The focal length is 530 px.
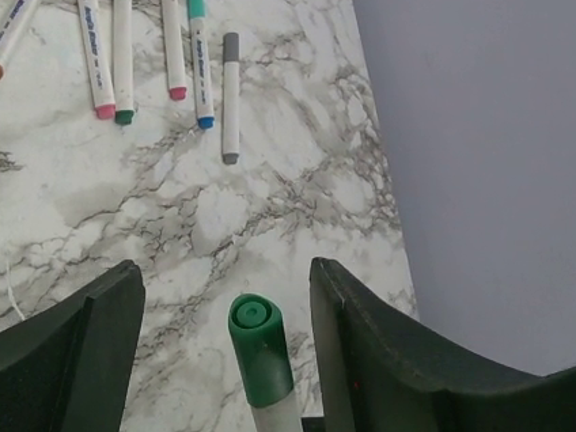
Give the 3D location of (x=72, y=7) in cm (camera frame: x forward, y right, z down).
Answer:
(32.9, -13.8, -13.4)

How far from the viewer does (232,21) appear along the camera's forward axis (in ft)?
1.586

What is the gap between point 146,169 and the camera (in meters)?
0.361

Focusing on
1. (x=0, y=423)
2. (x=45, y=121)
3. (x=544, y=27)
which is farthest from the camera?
(x=544, y=27)

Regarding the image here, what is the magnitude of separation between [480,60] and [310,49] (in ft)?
0.821

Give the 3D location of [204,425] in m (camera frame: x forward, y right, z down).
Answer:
(0.367, -0.058, 0.145)

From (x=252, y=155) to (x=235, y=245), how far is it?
8.8cm

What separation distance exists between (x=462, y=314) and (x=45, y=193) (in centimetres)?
61.5

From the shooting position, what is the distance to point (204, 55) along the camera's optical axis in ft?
1.381

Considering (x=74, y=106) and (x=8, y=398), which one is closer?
(x=8, y=398)

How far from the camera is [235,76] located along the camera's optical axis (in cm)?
45.4

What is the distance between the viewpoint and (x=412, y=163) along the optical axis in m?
0.769

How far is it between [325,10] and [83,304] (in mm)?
636

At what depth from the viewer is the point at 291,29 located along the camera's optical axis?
1.900ft

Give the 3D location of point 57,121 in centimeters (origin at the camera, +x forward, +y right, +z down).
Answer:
(30.5, -13.6, -5.6)

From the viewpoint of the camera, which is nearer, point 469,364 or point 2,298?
point 469,364

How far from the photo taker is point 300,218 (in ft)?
1.727

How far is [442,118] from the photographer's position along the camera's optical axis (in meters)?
0.744

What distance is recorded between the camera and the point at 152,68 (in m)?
0.383

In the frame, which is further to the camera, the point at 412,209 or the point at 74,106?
the point at 412,209

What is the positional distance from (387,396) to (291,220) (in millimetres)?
436

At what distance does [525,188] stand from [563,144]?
6.8cm

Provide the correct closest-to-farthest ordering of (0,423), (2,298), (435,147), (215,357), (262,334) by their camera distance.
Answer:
(0,423) < (262,334) < (2,298) < (215,357) < (435,147)
